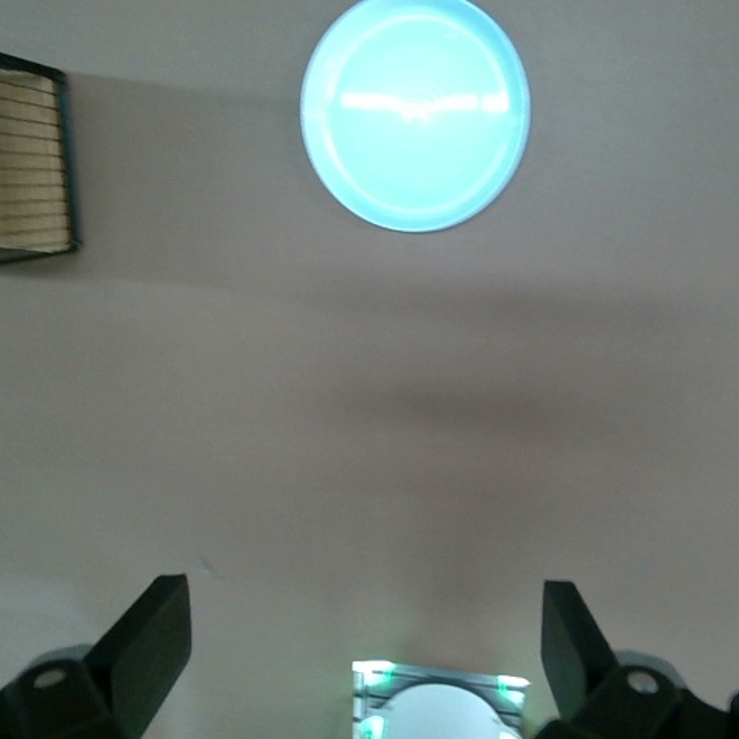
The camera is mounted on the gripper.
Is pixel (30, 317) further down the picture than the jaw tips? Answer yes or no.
No.
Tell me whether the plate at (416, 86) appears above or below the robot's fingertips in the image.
Above.
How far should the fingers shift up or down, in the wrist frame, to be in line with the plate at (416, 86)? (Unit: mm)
259 up
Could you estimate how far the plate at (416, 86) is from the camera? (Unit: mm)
496
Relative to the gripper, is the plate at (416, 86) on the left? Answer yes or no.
No.
